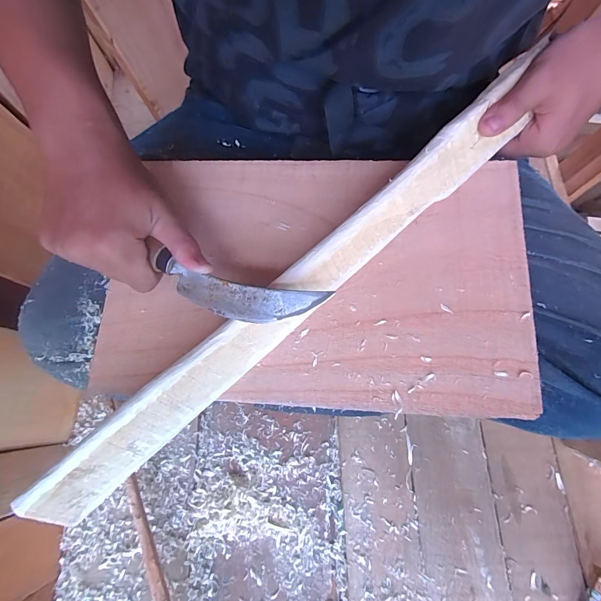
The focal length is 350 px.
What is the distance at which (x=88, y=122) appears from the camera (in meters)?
0.23

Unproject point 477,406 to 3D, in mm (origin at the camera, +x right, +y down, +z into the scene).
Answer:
(122, 73, 239)

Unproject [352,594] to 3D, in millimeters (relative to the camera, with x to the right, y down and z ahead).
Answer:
(58, 331, 392)

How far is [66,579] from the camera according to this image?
1.304 feet

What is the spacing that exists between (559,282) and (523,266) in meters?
0.04

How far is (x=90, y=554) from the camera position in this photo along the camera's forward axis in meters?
0.41

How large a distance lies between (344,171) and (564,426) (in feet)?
0.88

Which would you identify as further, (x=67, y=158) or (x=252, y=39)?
(x=252, y=39)

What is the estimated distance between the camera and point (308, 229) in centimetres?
28.6

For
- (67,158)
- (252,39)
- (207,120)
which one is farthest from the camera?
(207,120)

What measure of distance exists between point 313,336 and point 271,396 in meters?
0.05

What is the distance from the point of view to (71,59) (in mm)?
241

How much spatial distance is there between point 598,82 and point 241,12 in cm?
25.9

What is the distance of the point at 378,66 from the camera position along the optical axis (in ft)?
0.80

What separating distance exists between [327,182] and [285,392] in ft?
0.59

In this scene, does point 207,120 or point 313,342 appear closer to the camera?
point 313,342

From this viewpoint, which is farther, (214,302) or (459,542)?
(459,542)

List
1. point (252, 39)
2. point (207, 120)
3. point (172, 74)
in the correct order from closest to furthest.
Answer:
1. point (252, 39)
2. point (207, 120)
3. point (172, 74)

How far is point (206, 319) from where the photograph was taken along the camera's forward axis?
27.2 centimetres

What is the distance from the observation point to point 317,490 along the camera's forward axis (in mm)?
428

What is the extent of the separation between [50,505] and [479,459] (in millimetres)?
441

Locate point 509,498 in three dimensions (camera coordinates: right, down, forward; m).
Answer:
(0.250, 0.238, 0.418)

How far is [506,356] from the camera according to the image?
24.7 cm
